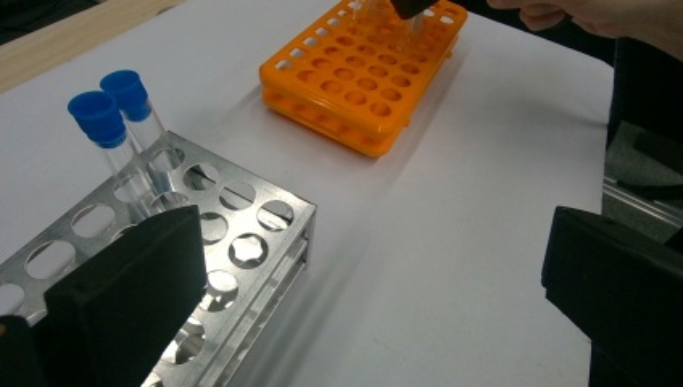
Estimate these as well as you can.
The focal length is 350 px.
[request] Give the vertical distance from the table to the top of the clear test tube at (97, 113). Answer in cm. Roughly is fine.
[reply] roughly 13 cm
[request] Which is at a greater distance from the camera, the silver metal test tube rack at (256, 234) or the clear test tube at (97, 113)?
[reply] the silver metal test tube rack
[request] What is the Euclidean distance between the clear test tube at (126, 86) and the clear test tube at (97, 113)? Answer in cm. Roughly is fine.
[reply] roughly 2 cm
